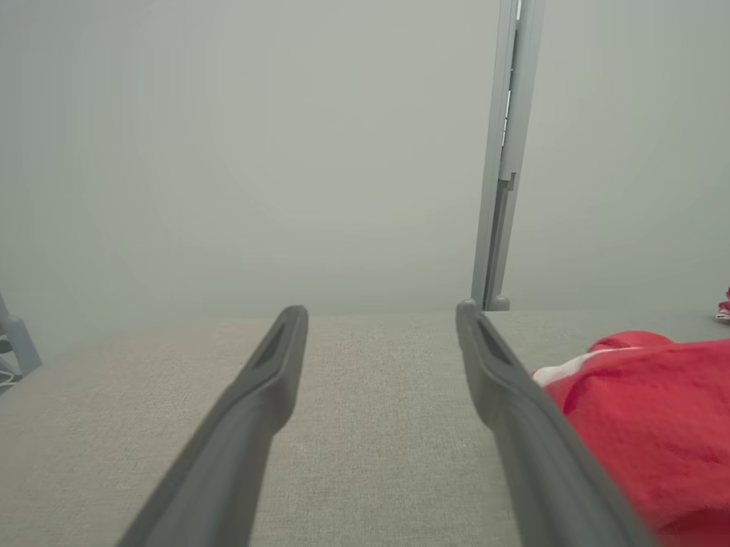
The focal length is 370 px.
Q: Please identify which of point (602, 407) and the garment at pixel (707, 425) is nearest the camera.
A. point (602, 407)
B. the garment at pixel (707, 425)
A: B.
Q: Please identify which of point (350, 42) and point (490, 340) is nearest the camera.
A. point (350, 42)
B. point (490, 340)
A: B.
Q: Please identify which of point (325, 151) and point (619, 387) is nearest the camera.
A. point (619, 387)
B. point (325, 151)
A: A.
